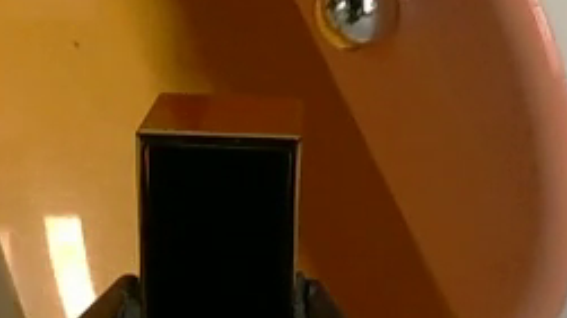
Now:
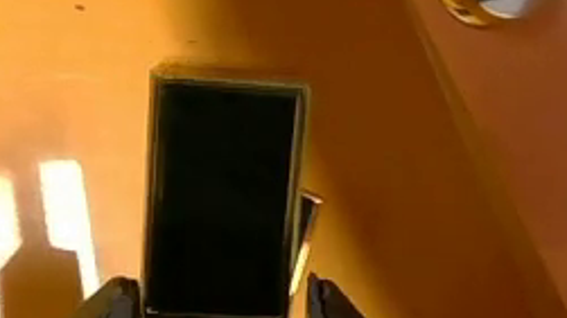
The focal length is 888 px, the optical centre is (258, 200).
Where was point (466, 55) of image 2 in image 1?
[341, 68]
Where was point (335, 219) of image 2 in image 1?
hidden
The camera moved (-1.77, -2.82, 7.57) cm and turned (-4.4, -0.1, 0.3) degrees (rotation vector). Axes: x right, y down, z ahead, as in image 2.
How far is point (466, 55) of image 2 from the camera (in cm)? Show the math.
Same point in image 1: (341, 68)
Lens distortion: small
Without the rotation = (341, 68) rotated by (4.4, 0.1, -0.3) degrees = (343, -3)
Shift in x = 343 - 466 = -123 px
Pixels from centre = 343 - 258 = 85 px
Depth = (focal length * move right - pixels from centre * move ahead) / shift = (888 * (-1.77) - 85 * 7.57) / (-123) = (-1571.76 - 643.45) / (-123) = -2215.21 / (-123) = 18.0 cm
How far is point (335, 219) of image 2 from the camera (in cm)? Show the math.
Same point in image 1: hidden, so can't triangulate
Depth by eye ≈ 26.1 cm
